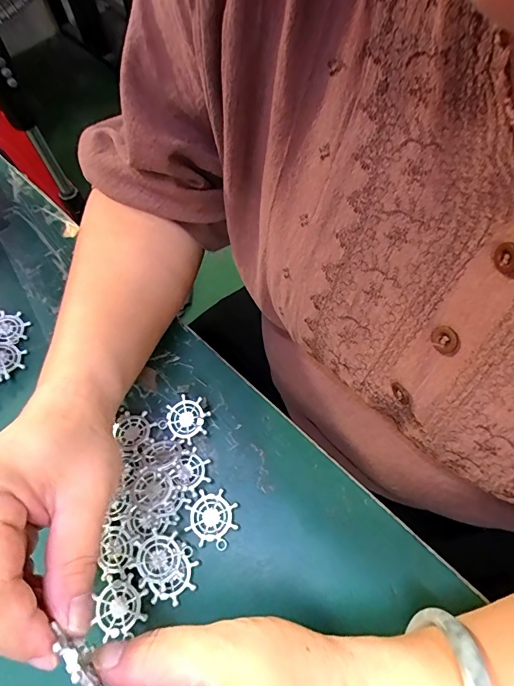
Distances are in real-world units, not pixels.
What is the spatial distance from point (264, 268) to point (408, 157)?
0.108 metres

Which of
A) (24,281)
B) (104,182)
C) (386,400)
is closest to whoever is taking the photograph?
(386,400)

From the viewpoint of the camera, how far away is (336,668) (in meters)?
0.158

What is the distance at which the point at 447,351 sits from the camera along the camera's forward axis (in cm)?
19.1

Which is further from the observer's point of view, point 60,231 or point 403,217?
point 60,231

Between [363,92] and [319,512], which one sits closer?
[363,92]

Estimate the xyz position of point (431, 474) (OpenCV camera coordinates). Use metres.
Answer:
(0.121, 0.091, 0.283)

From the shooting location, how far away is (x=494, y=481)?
205 millimetres

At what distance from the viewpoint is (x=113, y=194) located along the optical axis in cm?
28.5

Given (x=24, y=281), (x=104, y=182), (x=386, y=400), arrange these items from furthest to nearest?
(x=24, y=281), (x=104, y=182), (x=386, y=400)

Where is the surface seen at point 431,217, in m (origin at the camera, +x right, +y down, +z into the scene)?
(0.078, -0.056, 0.182)

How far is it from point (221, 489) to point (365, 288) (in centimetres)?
15.2

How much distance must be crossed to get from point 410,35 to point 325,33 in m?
0.039

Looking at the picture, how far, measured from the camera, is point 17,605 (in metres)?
0.148

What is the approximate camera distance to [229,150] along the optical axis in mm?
227

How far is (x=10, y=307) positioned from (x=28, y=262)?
0.153ft

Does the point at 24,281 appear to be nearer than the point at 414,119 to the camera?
No

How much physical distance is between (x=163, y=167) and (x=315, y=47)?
4.36 inches

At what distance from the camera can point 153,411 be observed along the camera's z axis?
286 millimetres

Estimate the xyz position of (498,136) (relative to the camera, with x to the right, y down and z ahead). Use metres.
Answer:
(0.091, -0.077, 0.153)

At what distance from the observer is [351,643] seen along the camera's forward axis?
0.173 metres

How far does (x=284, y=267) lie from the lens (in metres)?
0.239

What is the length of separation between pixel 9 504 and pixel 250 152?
207mm
